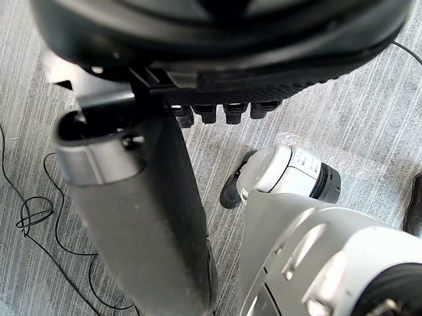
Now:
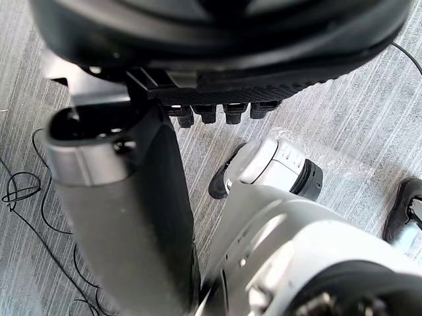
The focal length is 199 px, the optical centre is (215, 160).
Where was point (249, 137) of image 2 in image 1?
[256, 145]
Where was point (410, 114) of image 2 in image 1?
[416, 108]
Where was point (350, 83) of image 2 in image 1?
[352, 84]
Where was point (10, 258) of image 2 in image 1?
[26, 284]
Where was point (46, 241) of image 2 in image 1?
[61, 264]
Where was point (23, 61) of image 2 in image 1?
[31, 90]
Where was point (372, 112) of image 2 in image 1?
[378, 109]
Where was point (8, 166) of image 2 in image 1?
[20, 192]
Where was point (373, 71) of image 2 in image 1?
[374, 70]
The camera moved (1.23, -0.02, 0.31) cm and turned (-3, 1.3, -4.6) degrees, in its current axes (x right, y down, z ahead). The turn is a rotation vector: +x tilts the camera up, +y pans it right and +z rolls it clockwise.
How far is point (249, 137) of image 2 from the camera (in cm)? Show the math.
In image 1: (256, 145)
Lens distortion: small
Without the rotation = (256, 145) rotated by (3, -1.3, 4.6) degrees = (253, 138)
Disparity in x = 253 - 249 = 4 px, too small to triangulate
Estimated depth ≈ 57.6 cm
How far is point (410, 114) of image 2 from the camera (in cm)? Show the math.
In image 1: (416, 108)
Lens distortion: small
Without the rotation = (416, 108) rotated by (3, -1.3, 4.6) degrees = (413, 114)
Disparity in x = 413 - 410 = 3 px, too small to triangulate
Estimated depth ≈ 49.6 cm
